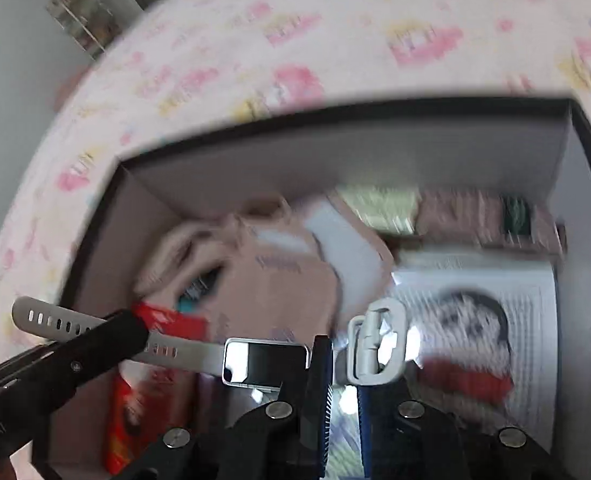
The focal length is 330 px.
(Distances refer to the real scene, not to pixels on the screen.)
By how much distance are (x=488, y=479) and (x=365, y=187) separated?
16.3cm

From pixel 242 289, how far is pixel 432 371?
0.109 metres

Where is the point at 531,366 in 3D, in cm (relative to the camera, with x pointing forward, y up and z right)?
(11.4, -5.6, 10.5)

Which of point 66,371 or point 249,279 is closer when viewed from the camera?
point 66,371

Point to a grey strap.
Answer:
[260, 362]

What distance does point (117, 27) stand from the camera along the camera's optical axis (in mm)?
1821

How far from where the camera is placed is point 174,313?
21.0cm

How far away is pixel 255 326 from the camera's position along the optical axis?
0.574 feet

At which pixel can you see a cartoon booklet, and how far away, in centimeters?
[482,315], 13.4 centimeters

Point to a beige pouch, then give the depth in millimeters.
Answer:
[282,278], 180 millimeters

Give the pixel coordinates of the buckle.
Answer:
(378, 342)

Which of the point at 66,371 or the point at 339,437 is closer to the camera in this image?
the point at 66,371

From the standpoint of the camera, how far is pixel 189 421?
0.176m

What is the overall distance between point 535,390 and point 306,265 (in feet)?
0.437

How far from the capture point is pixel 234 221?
8.84 inches

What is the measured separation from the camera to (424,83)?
0.256 m

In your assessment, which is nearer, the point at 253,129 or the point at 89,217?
the point at 253,129

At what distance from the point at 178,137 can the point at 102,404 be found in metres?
0.204

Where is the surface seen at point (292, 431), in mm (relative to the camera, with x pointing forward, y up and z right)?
(74, -48, -2)

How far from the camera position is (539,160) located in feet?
0.429

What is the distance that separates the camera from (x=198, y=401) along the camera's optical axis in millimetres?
178
